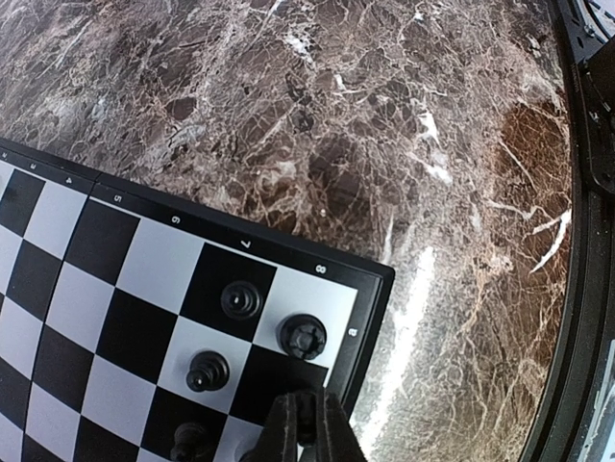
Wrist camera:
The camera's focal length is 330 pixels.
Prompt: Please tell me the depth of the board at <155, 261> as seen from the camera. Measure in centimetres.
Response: Roughly 13 centimetres.

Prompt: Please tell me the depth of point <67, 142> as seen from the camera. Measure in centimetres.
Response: Roughly 16 centimetres.

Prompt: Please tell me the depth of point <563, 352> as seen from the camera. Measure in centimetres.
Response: Roughly 14 centimetres.

